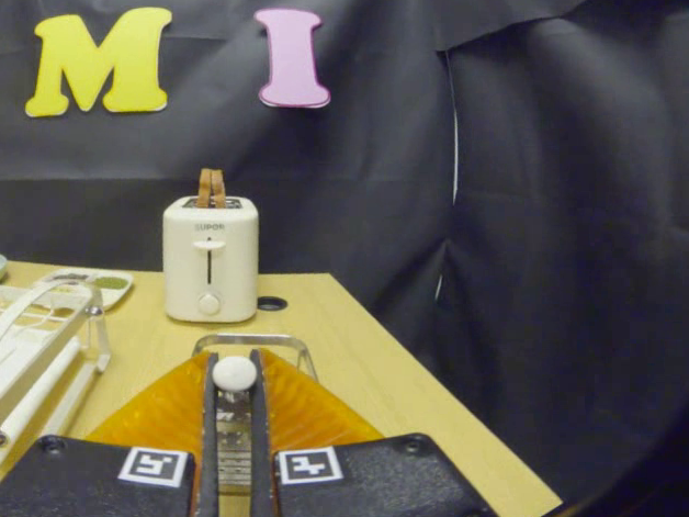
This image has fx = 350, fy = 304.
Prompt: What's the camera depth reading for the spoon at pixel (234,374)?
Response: 11.6 cm

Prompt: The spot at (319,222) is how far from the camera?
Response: 79.2 cm

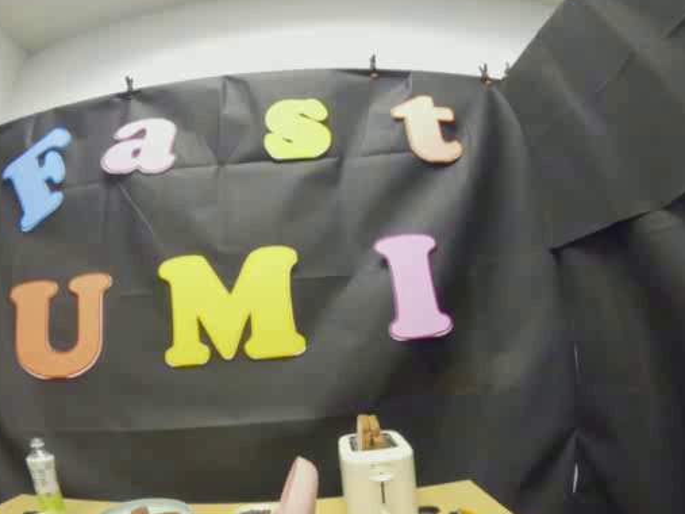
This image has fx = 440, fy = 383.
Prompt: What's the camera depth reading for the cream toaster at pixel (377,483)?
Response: 60.9 cm

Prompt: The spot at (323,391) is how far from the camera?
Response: 98.1 cm

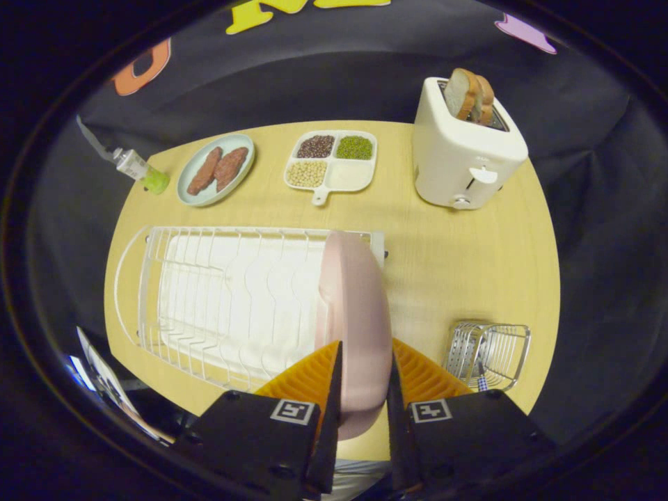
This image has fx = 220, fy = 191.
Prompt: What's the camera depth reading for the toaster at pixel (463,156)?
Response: 21.5 cm

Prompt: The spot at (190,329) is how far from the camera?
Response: 33.0 cm

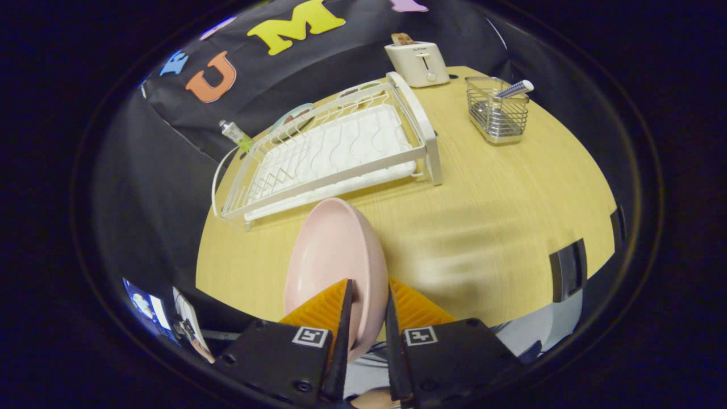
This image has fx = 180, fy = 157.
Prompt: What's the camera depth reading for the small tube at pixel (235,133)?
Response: 46.6 cm

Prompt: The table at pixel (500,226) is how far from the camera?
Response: 18.4 cm

